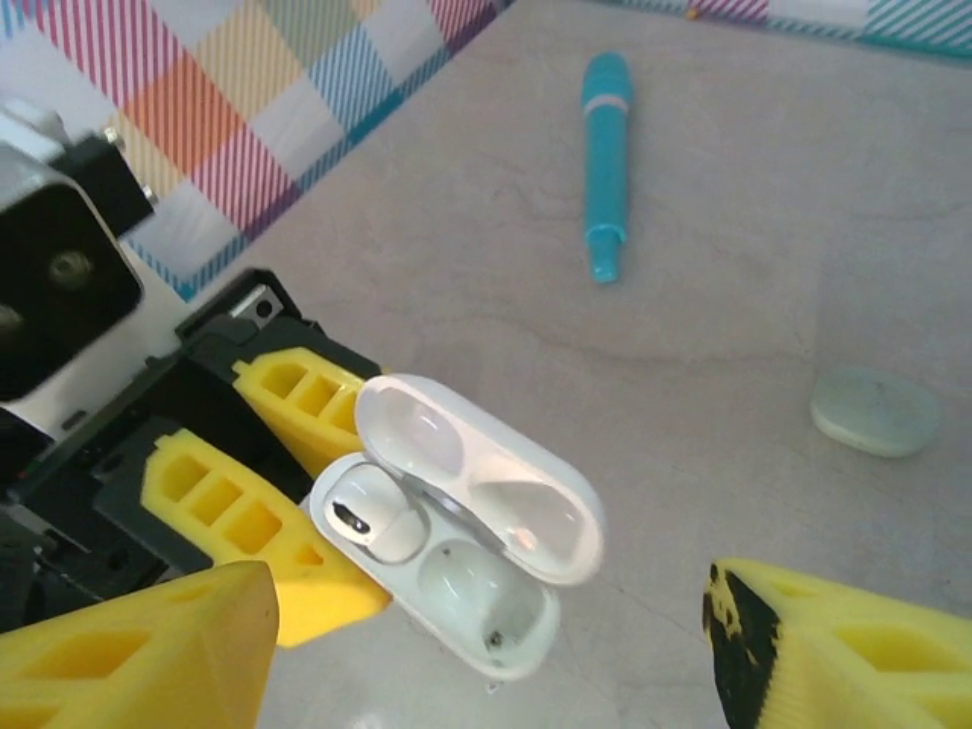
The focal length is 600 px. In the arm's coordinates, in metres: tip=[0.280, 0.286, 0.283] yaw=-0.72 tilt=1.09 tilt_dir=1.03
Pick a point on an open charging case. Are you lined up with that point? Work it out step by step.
Open charging case: pixel (509, 524)
Going straight down, the gripper lands at: (536, 626)
Gap right in the image ≈ -0.002 m
Gap up in the image ≈ 0.017 m
Image right, in the arm's axes = (cos(yaw), sin(yaw)) = (cos(-0.72), sin(-0.72)) = (0.752, -0.659)
Image up, in the arm's axes = (-sin(yaw), cos(yaw)) = (0.659, 0.752)
Move = gap right × image right + gap up × image up = -0.002 × (0.752, -0.659) + 0.017 × (0.659, 0.752) = (0.010, 0.014) m
Goal = tip + move = (0.280, 0.286) + (0.010, 0.014) = (0.290, 0.300) m
Distance to move = √(0.010² + 0.014²) = 0.017 m
Lined up (within 0.02 m)? 0.017 < 0.02, so yes
